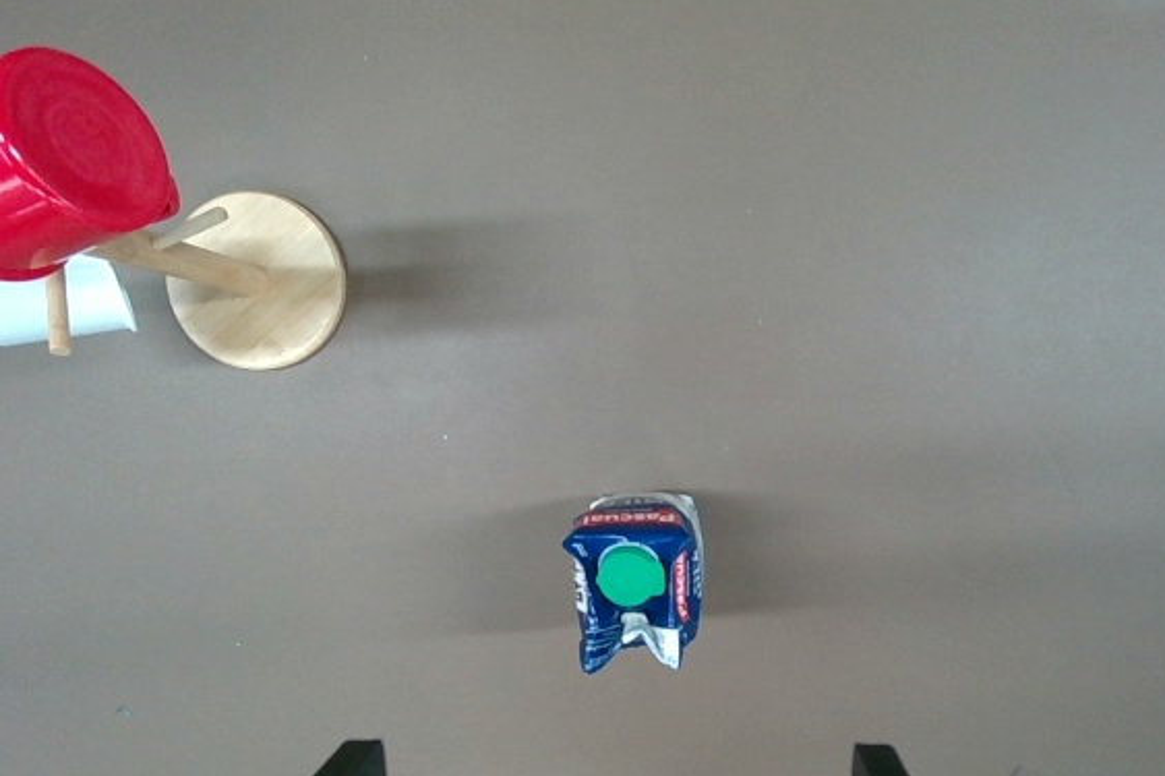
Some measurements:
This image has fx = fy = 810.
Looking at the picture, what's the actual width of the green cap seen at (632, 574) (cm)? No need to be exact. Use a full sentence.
The breadth of the green cap seen at (632, 574) is about 3 centimeters.
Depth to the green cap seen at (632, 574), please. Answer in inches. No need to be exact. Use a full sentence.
From the lens, the green cap seen at (632, 574) is about 16 inches away.
